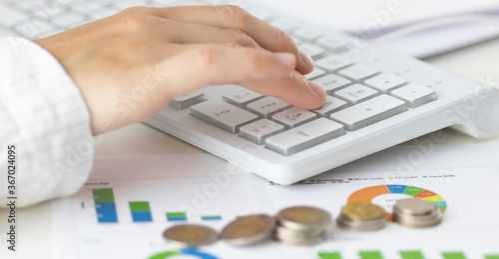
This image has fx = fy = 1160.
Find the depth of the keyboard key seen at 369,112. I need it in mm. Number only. 528
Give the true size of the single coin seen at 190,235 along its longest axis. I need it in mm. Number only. 22
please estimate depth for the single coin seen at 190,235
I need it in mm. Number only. 462
